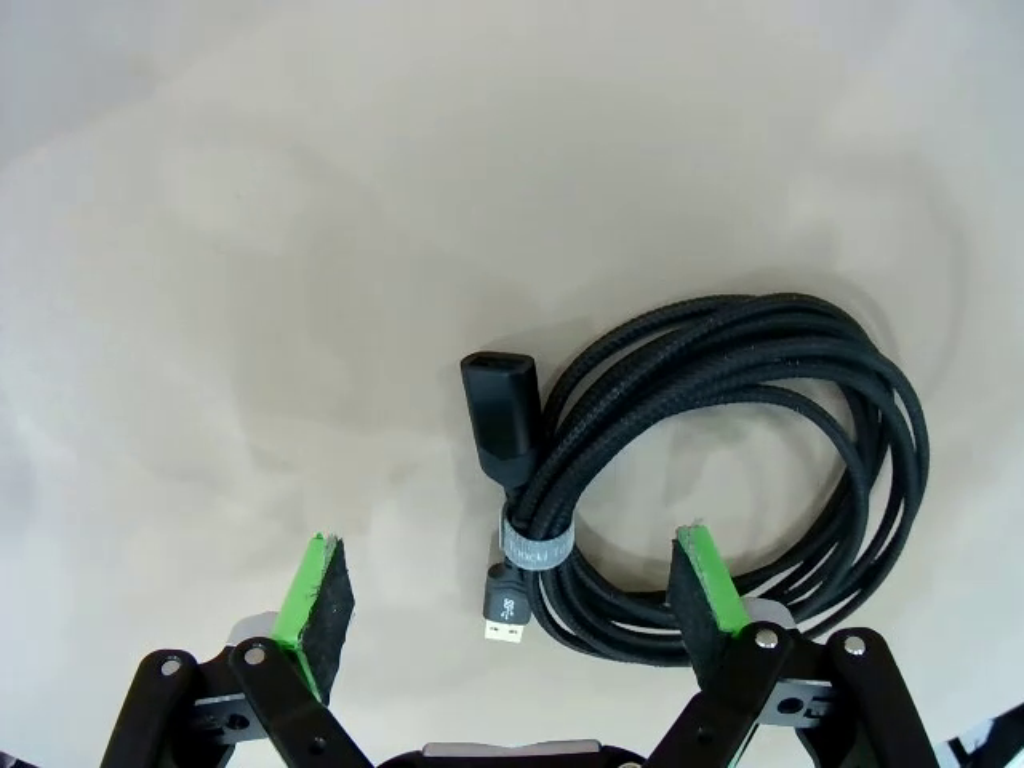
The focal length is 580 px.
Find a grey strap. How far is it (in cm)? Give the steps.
Location: (532, 546)
Endpoints: (502, 543), (572, 548)
Size in the image = sqrt((572 - 502)^2 + (548 - 543)^2) = 70 px
Actual size ≈ 1.8 cm
Depth = focal length * actual size / size in the image = 580 * 1.8 / 70 = 14.9 cm
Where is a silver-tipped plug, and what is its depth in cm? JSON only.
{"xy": [504, 615], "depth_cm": 16.5}
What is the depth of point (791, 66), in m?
0.112
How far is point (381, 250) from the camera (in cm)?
12.6
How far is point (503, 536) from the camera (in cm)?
14.9
